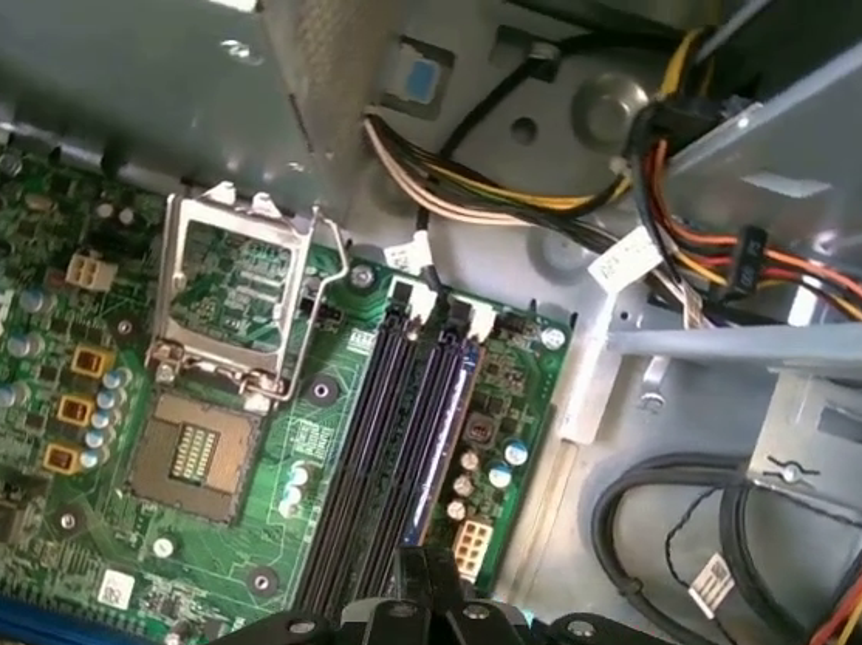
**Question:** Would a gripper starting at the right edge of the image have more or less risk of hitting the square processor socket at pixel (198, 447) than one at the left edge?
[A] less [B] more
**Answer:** [A]

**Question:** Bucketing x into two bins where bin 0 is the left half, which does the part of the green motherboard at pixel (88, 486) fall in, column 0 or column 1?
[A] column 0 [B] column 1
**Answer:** [A]

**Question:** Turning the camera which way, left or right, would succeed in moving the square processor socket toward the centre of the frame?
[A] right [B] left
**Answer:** [B]

